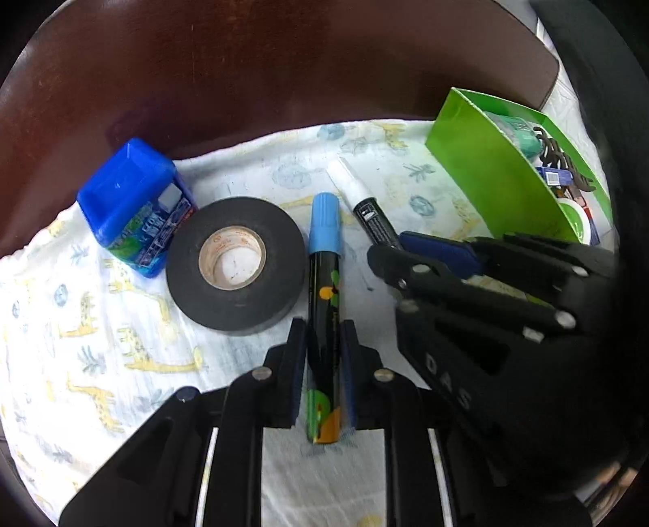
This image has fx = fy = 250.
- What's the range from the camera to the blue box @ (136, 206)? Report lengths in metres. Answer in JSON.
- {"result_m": 0.086}
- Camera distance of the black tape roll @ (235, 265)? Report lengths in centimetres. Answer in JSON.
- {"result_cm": 13.2}
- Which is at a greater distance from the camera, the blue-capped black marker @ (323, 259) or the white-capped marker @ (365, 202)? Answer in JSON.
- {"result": "white-capped marker"}
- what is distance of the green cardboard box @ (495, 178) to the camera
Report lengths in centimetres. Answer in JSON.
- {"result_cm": 14.7}
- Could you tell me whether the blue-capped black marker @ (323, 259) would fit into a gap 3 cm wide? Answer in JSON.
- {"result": true}
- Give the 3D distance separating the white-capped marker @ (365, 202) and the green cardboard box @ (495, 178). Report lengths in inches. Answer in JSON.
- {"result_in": 4.2}
